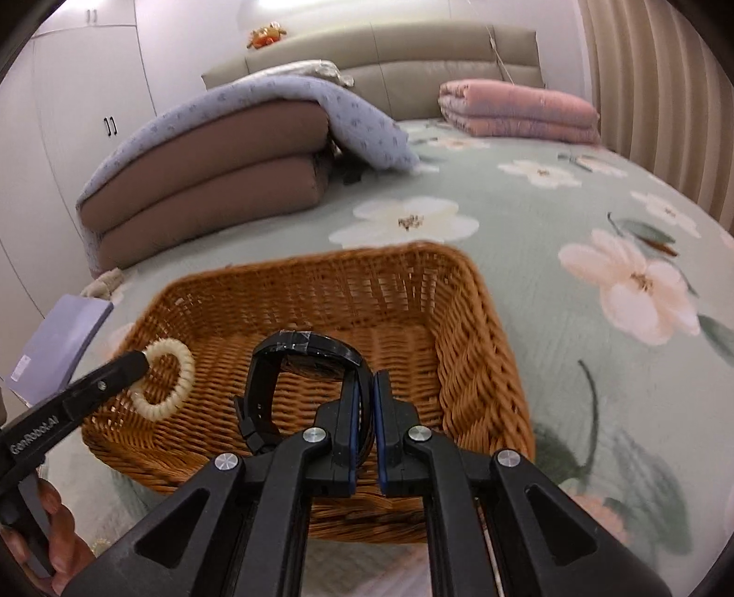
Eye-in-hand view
Operator: From the camera, how far is the black watch near (297, 363), in inches?
Robot: about 4.7 inches
Operator: How much distance separates the camera from the point at (211, 208), in inches?
Robot: about 18.3 inches
Operator: Which of the two, the point at (460, 369) or the point at (412, 385), is further from the camera?
Robot: the point at (412, 385)
Operator: Under 1.3 inches from the camera, the point at (252, 462)? (Y/N)
Robot: N
Operator: Tell me if the point at (555, 95) is nearer to the camera than 70 inches. (Y/N)
Robot: Y
Operator: distance from the point at (496, 332) to the black watch near (297, 363), in inches?
Robot: about 3.9 inches
Operator: From where the camera stands, is the point at (239, 383) or the point at (496, 332) closer?
Robot: the point at (496, 332)
